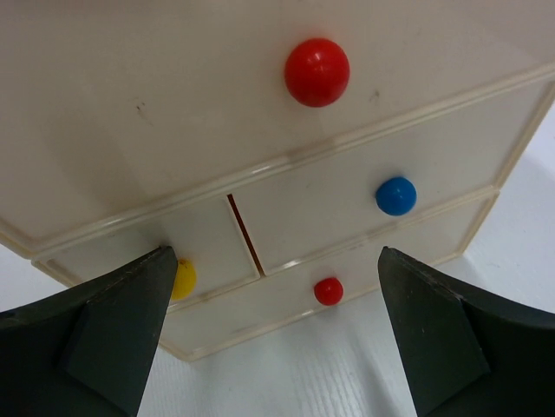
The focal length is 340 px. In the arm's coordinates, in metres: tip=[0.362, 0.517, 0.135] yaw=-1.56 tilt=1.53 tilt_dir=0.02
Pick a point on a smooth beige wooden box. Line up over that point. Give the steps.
Smooth beige wooden box: at (174, 113)
Going straight down, the gripper lands at: (296, 342)
Offset right in the image ≈ -0.020 m
Offset up in the image ≈ 0.006 m
Image right, in the arm's axes = (cos(yaw), sin(yaw)) = (cos(-1.56), sin(-1.56)) = (0.011, -1.000)
Image up, in the arm's axes = (-sin(yaw), cos(yaw)) = (1.000, 0.011)
Move = offset right × image right + offset up × image up = -0.020 × (0.011, -1.000) + 0.006 × (1.000, 0.011) = (0.006, 0.020) m
New position = tip + move = (0.362, 0.517) + (0.006, 0.020) = (0.368, 0.537) m
Length of the move = √(0.006² + 0.020²) = 0.021 m
Lined up before moving (within 0.02 m)? 0.021 ≥ 0.02, so no
